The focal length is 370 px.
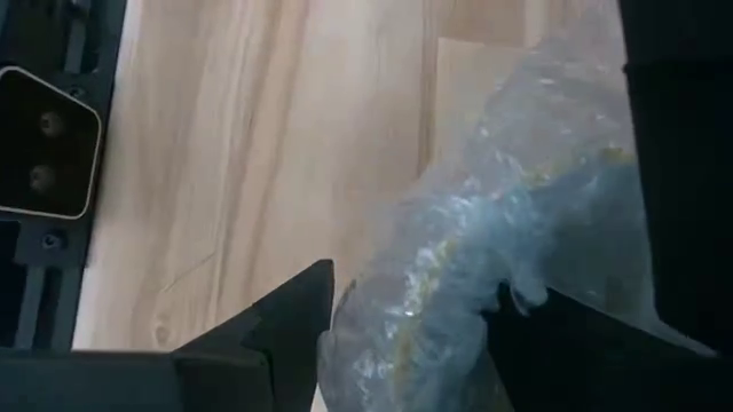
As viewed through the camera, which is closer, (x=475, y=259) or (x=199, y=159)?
(x=475, y=259)

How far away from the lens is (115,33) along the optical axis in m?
0.137

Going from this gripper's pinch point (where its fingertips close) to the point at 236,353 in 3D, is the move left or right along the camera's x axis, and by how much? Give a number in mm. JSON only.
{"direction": "left", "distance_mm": 30}

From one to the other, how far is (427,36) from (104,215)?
140mm

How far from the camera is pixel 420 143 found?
0.483 ft

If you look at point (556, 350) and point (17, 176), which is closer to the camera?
point (556, 350)

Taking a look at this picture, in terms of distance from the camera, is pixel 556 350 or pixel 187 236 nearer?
pixel 556 350

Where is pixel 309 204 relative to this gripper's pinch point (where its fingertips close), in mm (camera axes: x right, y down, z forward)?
(-32, -20, 31)

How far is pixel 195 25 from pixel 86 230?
0.277 ft

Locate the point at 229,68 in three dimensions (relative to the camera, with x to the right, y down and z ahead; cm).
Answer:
(-5.2, -5.3, 14.0)

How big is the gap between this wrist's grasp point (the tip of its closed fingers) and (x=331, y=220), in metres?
0.042

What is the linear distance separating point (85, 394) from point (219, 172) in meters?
0.110

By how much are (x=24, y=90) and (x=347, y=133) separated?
103mm

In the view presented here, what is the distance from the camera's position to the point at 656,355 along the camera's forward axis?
0.177 ft

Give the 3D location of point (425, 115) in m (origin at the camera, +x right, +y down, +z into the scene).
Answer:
(0.023, -0.037, 0.149)

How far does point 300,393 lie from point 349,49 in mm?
124

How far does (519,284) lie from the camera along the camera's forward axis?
85mm

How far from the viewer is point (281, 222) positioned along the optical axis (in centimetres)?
13.8

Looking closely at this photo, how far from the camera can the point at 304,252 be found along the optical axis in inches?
5.44

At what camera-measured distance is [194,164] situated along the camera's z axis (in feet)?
0.445

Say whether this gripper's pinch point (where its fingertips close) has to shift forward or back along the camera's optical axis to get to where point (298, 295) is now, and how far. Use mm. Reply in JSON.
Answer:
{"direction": "back", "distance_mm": 31}

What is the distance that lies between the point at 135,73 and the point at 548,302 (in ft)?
0.500

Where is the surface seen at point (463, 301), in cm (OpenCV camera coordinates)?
(2.3, 2.2, 8.9)

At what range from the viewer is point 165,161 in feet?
0.441

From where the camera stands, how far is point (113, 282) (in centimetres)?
12.9
